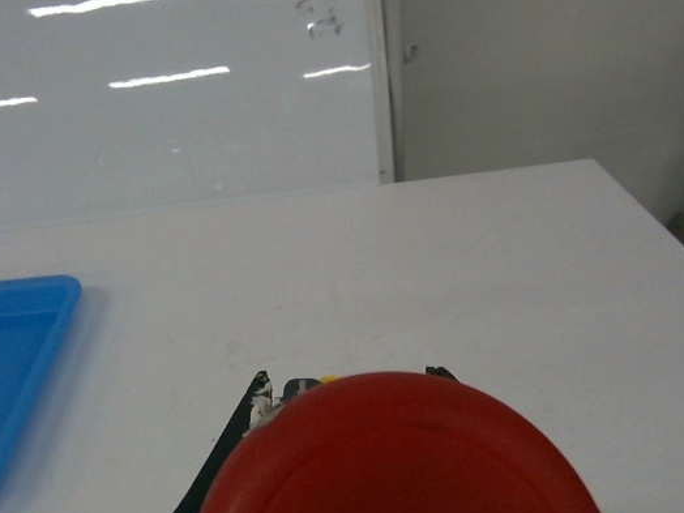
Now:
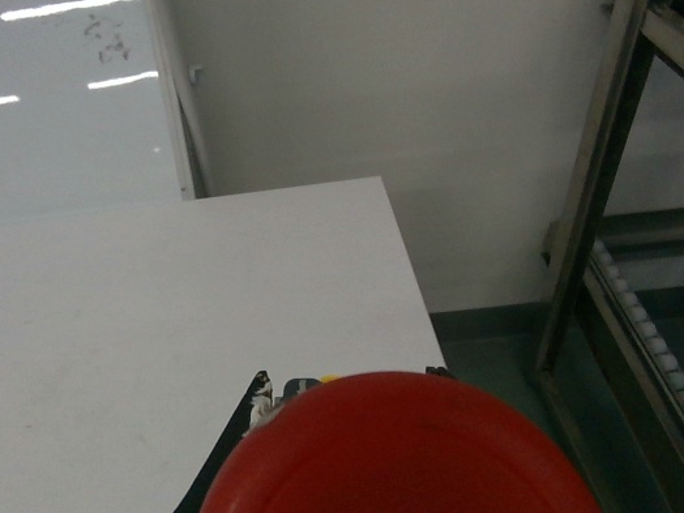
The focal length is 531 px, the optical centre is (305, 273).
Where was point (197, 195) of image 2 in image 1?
[396, 178]
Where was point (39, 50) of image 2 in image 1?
[250, 22]
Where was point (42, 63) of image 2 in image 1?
[251, 36]
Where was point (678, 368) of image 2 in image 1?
out of view
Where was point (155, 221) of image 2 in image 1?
[365, 202]
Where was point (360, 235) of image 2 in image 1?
[601, 216]
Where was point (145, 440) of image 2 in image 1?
hidden
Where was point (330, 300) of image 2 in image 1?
[608, 281]
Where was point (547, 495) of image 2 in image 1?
on the gripper
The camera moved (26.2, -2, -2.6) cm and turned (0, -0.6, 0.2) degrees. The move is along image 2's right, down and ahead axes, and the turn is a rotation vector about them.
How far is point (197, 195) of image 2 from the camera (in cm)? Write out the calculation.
Same point in image 1: (396, 178)
Lens distortion: small
Without the rotation = (396, 178) rotated by (0, 0.6, -0.2) degrees = (401, 177)
Parallax in x = 401 - 197 = 204 px
Pixels from centre = 401 - 305 = 96 px
Depth = (focal length * move right - pixels from centre * move ahead) / parallax = (531 * 26.2 - 96 * (-2.6)) / 204 = (13912.2 - (-249.6)) / 204 = 14161.8 / 204 = 69.4 cm
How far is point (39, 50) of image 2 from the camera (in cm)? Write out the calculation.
Same point in image 1: (250, 22)
Lens distortion: small
Without the rotation = (250, 22) rotated by (0, 0.6, -0.2) degrees = (255, 22)
Parallax in x = 255 - 39 = 216 px
Pixels from centre = 255 - 305 = -50 px
Depth = (focal length * move right - pixels from centre * move ahead) / parallax = (531 * 26.2 - (-50) * (-2.6)) / 216 = (13912.2 - 130) / 216 = 13782.2 / 216 = 63.8 cm
